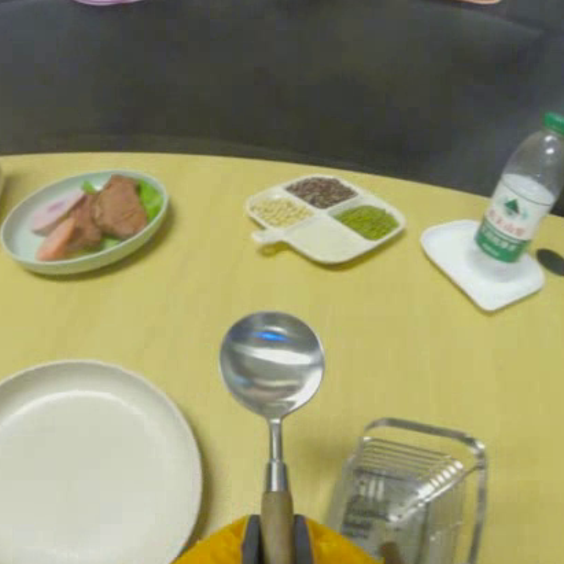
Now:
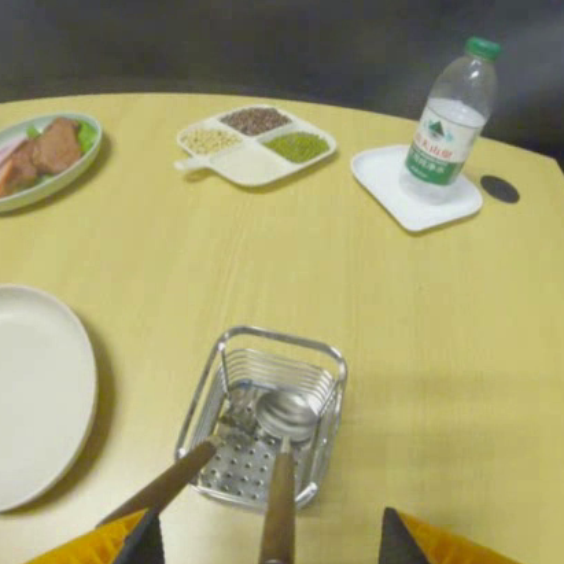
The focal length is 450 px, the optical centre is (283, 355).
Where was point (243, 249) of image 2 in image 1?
[330, 329]
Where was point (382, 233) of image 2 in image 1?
[458, 313]
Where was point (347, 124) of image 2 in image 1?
[409, 197]
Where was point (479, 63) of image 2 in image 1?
[554, 139]
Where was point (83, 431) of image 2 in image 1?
[189, 525]
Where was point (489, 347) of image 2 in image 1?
[563, 422]
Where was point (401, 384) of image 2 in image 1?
[491, 463]
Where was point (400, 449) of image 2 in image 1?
[494, 525]
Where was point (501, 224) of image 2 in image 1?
[560, 298]
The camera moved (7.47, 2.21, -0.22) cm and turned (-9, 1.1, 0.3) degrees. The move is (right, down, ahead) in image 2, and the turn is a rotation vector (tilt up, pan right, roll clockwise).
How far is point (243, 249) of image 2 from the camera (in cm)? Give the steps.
Same point in image 1: (330, 329)
Lens distortion: too large to triangulate
Estimated depth: about 42.2 cm
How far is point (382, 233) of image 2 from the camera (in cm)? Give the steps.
Same point in image 1: (458, 313)
Lens distortion: too large to triangulate
Estimated depth: about 44.0 cm
